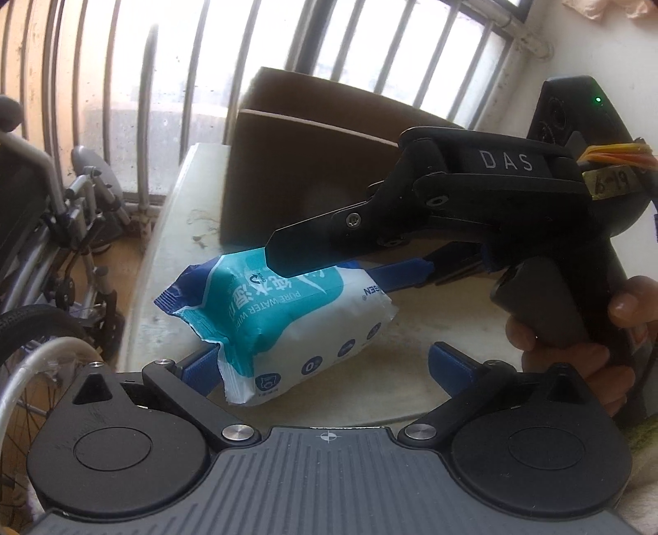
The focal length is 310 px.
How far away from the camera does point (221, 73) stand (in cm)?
61.3

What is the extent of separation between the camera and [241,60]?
59.3cm

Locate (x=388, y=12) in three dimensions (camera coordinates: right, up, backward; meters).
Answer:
(0.137, 0.672, -0.577)

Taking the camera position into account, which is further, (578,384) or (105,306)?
(105,306)

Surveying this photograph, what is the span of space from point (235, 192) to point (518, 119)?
92.4cm

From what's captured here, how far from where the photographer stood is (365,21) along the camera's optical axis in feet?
1.940

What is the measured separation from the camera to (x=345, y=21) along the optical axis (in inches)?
23.01

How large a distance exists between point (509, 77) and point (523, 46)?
0.124 metres

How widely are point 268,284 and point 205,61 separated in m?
0.747

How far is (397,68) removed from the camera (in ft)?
2.267

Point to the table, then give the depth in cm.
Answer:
(181, 198), 27.5 cm

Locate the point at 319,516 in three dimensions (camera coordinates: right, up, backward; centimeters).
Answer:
(-0.3, -4.0, -3.9)

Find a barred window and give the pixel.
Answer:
(165, 62)

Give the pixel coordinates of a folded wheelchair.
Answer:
(62,231)

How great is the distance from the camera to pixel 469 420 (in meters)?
0.066

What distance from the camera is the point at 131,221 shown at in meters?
0.761

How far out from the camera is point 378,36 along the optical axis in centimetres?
62.4

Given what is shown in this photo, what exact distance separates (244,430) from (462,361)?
7.7 cm

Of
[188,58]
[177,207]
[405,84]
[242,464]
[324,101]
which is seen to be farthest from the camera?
[405,84]

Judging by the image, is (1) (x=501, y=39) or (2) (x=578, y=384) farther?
(1) (x=501, y=39)
